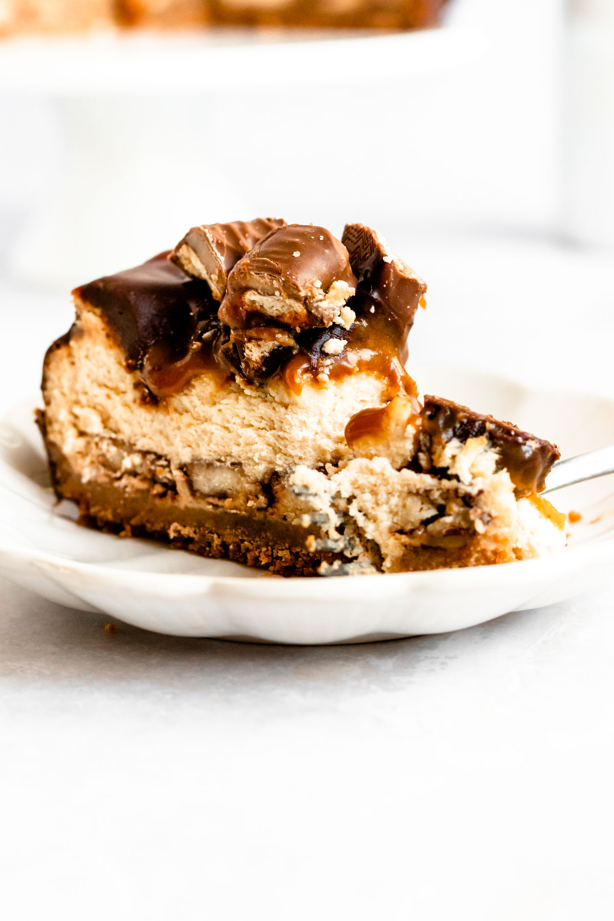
[INFO] the slice of cheesecake real width (centimetres): 7.6
[INFO] object length the slice of cheesecake (centimetres): 11.5
